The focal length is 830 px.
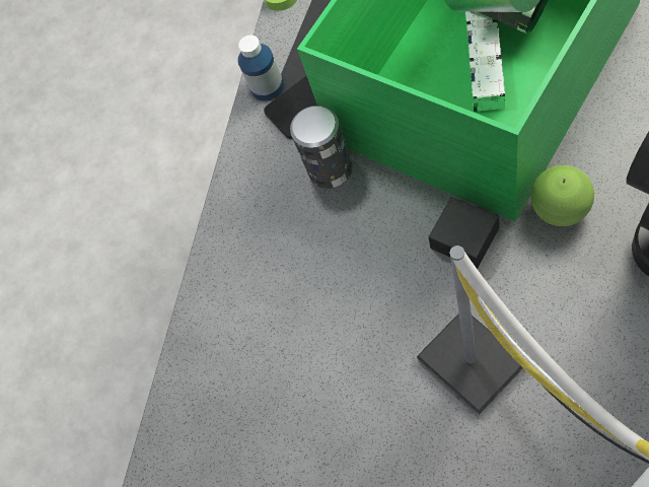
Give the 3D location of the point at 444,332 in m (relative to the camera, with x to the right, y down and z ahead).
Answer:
(0.154, 0.113, 1.066)

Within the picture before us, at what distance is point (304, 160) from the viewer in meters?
1.149

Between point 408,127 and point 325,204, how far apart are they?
19.5cm

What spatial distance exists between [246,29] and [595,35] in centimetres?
143.8

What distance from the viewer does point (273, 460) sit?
1055mm

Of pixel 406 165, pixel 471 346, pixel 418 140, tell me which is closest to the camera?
pixel 471 346

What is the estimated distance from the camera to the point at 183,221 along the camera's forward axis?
6.943 feet

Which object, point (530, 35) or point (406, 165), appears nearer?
point (406, 165)

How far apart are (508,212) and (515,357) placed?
309 millimetres

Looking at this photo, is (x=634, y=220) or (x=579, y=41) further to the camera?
(x=634, y=220)

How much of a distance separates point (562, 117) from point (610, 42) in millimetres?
161

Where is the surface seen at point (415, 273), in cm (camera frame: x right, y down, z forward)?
(12.2, 4.0, 112.4)

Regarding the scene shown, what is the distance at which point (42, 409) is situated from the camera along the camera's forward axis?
6.473 feet

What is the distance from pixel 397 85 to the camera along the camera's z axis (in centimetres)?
99.0

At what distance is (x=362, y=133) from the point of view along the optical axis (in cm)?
115.1

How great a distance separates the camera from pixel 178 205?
2.139m

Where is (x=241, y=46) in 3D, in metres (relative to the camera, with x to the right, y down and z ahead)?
(-0.120, -0.286, 1.208)

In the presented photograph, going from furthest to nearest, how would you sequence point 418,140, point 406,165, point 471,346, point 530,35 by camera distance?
point 530,35 > point 406,165 > point 418,140 > point 471,346

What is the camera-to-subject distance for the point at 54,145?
2.302m

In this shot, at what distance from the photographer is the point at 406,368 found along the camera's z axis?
3.513 feet

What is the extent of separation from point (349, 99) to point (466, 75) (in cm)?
24.2

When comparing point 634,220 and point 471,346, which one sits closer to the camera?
point 471,346

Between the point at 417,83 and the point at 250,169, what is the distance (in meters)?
0.280
